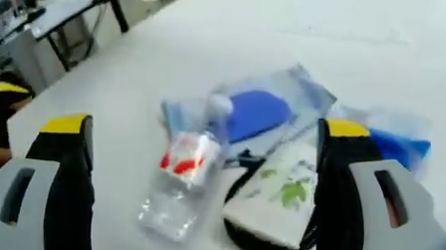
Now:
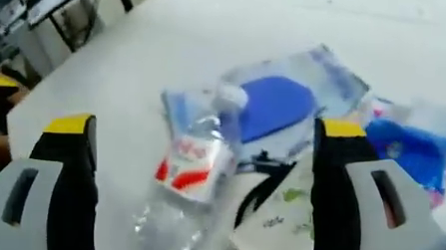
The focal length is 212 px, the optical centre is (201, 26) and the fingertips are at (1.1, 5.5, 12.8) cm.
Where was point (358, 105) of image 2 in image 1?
[328, 112]
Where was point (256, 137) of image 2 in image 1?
[241, 139]
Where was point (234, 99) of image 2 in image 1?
[222, 107]
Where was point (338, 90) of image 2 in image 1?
[310, 101]
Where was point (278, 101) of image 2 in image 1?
[259, 110]
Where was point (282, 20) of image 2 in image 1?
[266, 43]
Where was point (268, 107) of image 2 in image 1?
[251, 114]
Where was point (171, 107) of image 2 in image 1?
[169, 114]
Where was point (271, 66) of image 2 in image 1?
[255, 81]
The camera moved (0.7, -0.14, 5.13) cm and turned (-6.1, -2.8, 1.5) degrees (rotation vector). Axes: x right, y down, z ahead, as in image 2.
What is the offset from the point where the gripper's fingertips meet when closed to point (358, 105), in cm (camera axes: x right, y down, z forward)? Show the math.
Match in image 1: (328, 112)
Lens distortion: noticeable, but triangulation still works here
Corrected for the turn = (328, 112) rotated by (6.1, 2.8, -1.5) degrees = (339, 85)
Shift in y = 85 - 105 = -20 px
Pixels from centre = 85 - 26 = 59 px
Depth = (focal length · move down - pixels from centre · move ahead) / shift = (212 · (-0.14) - 59 · 5.13) / (-20) = (-29.68 - 302.67) / (-20) = -332.35 / (-20) = 16.6 cm
Right of the camera ≈ 16.5 cm
Down from the camera ≈ 8.3 cm
From the fingertips = (right, down, depth) - fingertips = (16.5, 8.3, 16.6) - (1.1, 5.5, 12.8) = (15.4, 2.8, 3.8) cm
Between the fingers? no
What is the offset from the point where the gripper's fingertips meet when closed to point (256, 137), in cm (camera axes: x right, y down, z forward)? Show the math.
Match in image 1: (241, 139)
Lens distortion: noticeable, but triangulation still works here
Corrected for the turn = (241, 139) rotated by (6.1, 2.8, -1.5) degrees = (252, 111)
Shift in y = 111 - 137 = -26 px
Pixels from centre = 111 - 26 = 85 px
Depth = (focal length · move down - pixels from centre · move ahead) / shift = (212 · (-0.14) - 85 · 5.13) / (-26) = (-29.68 - 436.05) / (-26) = -465.73 / (-26) = 17.9 cm
Right of the camera ≈ 5.3 cm
Down from the camera ≈ 10.8 cm
From the fingertips = (right, down, depth) - fingertips = (5.3, 10.8, 17.9) - (1.1, 5.5, 12.8) = (4.2, 5.3, 5.1) cm
Between the fingers? no
